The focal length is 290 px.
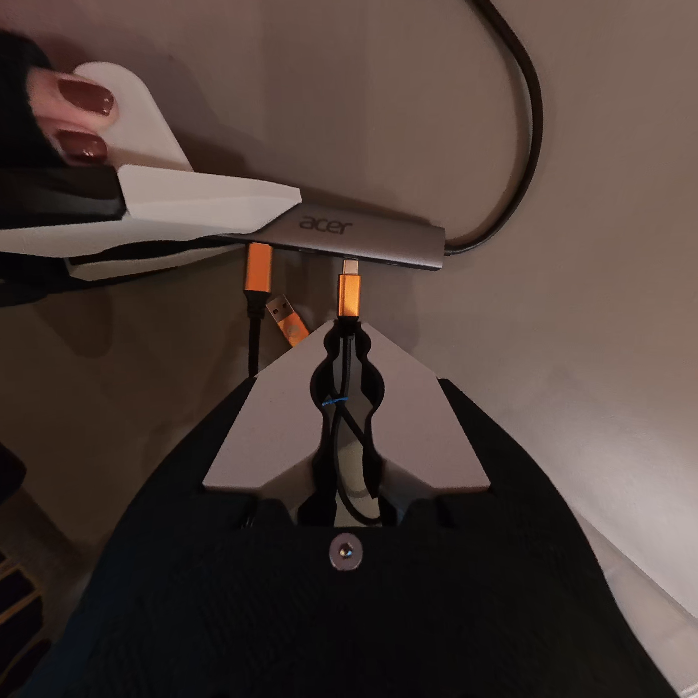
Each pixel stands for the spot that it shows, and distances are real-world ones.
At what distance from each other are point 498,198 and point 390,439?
14.2 centimetres

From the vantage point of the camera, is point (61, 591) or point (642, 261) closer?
point (642, 261)

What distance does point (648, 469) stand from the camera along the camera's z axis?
178 mm

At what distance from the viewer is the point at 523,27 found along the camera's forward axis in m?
0.135

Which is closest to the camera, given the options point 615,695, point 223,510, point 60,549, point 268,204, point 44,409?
point 615,695

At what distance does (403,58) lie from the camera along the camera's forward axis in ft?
0.457

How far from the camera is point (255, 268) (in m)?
0.127

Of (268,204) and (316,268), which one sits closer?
(268,204)

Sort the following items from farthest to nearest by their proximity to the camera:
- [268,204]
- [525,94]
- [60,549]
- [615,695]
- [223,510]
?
[60,549], [525,94], [268,204], [223,510], [615,695]

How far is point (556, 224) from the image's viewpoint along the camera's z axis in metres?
0.152

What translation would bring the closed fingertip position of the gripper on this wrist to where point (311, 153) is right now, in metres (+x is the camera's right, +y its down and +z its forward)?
(-0.019, -0.086, -0.004)

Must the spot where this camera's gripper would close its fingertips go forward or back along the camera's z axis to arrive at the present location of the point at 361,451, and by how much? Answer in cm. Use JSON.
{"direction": "forward", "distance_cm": 3.1}

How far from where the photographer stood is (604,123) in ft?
0.465

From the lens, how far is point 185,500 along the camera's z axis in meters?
0.062

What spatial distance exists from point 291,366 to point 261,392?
0.015 metres

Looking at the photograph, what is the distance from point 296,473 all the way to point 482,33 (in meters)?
0.202

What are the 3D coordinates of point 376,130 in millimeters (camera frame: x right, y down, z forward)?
(14, -109, 146)

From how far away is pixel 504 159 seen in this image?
14.7 cm

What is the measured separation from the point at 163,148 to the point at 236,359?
105mm

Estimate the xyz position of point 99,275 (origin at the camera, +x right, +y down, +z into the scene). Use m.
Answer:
(-0.115, -0.034, 0.135)

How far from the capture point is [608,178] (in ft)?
0.481

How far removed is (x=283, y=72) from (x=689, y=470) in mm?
318

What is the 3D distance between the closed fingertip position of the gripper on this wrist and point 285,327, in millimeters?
36

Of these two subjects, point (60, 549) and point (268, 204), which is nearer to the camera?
point (268, 204)

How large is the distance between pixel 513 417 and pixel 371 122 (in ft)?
0.587

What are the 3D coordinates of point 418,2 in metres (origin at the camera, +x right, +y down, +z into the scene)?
(0.032, -0.159, 0.135)

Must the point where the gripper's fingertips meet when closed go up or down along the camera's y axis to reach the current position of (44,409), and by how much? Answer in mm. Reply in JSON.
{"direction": "down", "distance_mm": 51}
